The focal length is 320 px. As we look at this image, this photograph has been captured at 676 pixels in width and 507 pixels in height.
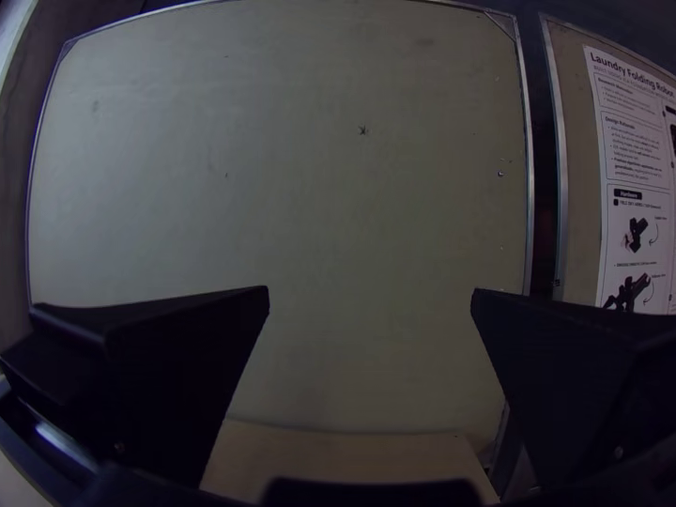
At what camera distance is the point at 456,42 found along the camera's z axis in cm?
60.3

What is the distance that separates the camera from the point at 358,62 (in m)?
0.625

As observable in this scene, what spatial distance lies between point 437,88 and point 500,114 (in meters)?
0.156

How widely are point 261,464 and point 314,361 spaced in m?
0.255

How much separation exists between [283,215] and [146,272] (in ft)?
1.248

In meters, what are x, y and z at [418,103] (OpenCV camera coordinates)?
(0.168, -0.319, 0.620)

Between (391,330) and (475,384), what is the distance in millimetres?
242

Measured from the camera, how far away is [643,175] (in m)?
0.548

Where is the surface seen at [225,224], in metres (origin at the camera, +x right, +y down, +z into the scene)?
(-0.243, -0.057, 0.666)

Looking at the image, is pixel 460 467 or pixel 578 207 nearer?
pixel 460 467

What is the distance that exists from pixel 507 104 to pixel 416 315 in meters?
0.517

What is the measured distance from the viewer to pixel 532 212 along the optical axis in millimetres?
604

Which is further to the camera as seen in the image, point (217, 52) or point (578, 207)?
point (217, 52)

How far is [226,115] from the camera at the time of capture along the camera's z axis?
65.4cm

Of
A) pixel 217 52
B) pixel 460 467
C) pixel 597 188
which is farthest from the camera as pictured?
pixel 217 52

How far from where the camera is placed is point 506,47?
23.31 inches

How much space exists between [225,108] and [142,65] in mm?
353

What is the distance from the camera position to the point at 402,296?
0.645 metres

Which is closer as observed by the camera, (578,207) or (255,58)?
(578,207)

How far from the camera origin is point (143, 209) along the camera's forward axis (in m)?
0.682

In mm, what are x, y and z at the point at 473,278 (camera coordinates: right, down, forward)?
(280, 57, 632)

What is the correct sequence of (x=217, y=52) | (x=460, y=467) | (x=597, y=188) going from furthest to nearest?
1. (x=217, y=52)
2. (x=597, y=188)
3. (x=460, y=467)

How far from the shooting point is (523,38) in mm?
578
